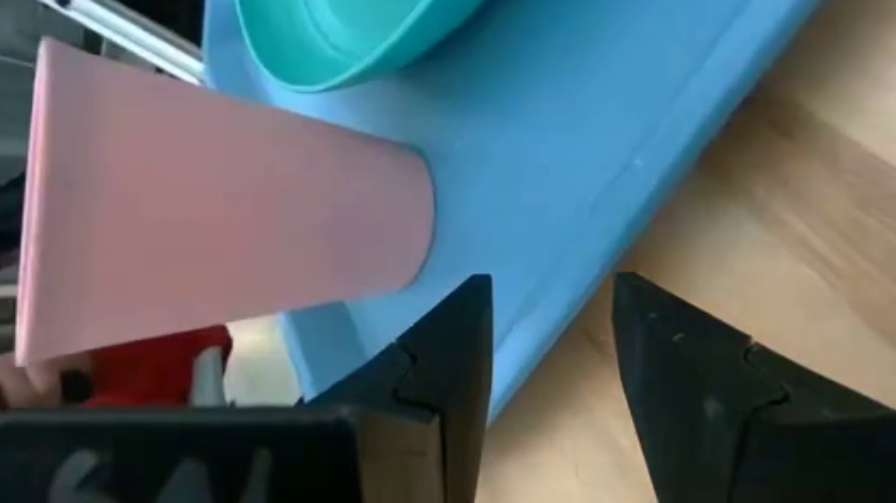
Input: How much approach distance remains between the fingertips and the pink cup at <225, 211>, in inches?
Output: 1.3
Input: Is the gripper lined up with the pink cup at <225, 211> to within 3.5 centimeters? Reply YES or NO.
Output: NO.
